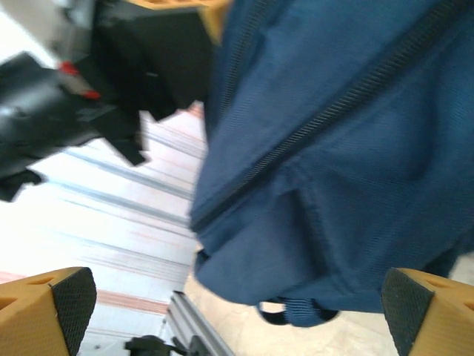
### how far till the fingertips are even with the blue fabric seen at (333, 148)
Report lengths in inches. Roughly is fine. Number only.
2

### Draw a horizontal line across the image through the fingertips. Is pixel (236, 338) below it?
yes

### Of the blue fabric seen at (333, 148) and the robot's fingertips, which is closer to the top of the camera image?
the blue fabric seen at (333, 148)

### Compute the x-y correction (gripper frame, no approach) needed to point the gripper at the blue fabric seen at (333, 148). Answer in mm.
right by 41, up by 27

